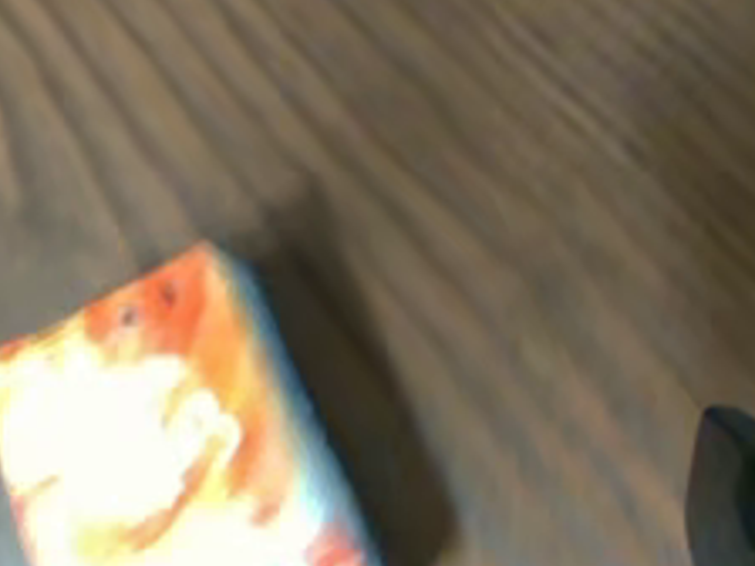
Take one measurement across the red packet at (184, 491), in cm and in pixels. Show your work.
True span: about 5.7 cm
Edge pixels: (31, 561), (316, 432)
Apparent span = sqrt((316 - 31)^2 + (561 - 432)^2) = 313 px
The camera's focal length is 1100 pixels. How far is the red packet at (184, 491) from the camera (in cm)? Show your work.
Depth = focal length * true span / apparent span = 1100 * 5.7 / 313 = 20.0 cm
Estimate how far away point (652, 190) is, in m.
0.213
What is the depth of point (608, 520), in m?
0.197
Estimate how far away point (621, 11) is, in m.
0.227
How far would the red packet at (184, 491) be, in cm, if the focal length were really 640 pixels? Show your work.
Depth = focal length * true span / apparent span = 640 * 5.7 / 313 = 11.7 cm
